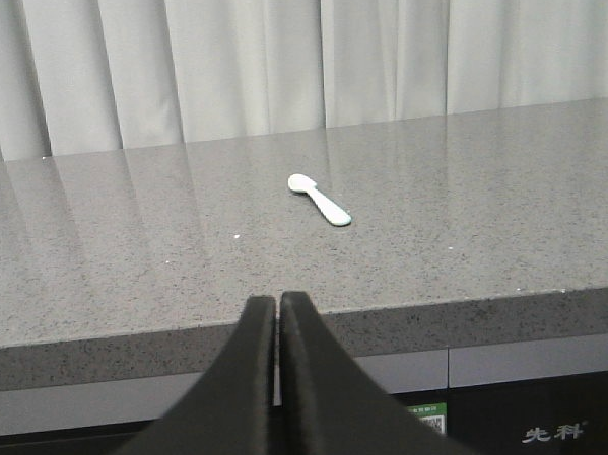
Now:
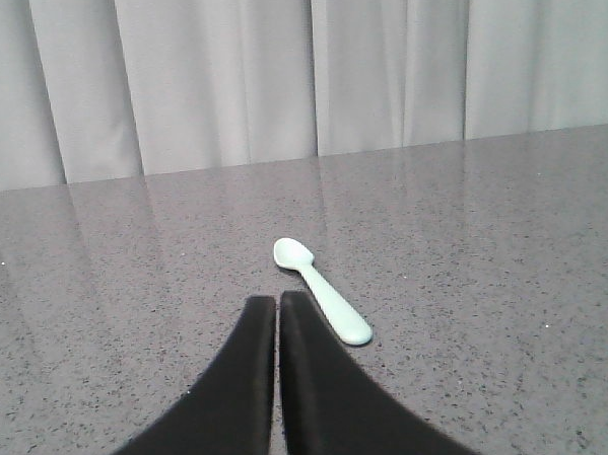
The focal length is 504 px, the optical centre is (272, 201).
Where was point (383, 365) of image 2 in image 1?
[356, 233]
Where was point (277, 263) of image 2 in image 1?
[291, 189]
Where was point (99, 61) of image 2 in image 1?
[151, 50]
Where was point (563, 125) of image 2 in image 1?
[530, 103]
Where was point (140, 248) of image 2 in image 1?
[190, 185]
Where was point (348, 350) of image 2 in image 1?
[334, 228]
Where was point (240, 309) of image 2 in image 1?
[265, 213]
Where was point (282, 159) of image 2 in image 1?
[296, 131]
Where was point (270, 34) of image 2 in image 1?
[287, 28]
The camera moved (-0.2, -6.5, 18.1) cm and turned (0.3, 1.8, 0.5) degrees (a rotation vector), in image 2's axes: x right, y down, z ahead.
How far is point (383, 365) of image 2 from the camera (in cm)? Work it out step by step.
In image 1: (356, 233)
Lens distortion: small
Without the rotation = (356, 233) rotated by (-0.3, -1.8, -0.5) degrees = (340, 235)
Parallax in y = 235 - 365 = -130 px
Pixels from centre = 235 - 201 = 34 px
Depth = (focal length * move down - pixels from centre * move ahead) / parallax = (504 * (-6.5) - 34 * 18.1) / (-130) = (-3276 - 615.4) / (-130) = -3891.4 / (-130) = 29.9 cm
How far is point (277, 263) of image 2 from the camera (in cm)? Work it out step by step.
In image 1: (291, 189)
Lens distortion: small
Without the rotation = (291, 189) rotated by (-0.3, -1.8, -0.5) degrees = (275, 192)
Parallax in y = 192 - 263 = -71 px
Pixels from centre = 192 - 201 = -9 px
Depth = (focal length * move down - pixels from centre * move ahead) / parallax = (504 * (-6.5) - (-9) * 18.1) / (-71) = (-3276 - (-162.9)) / (-71) = -3113.1 / (-71) = 43.8 cm
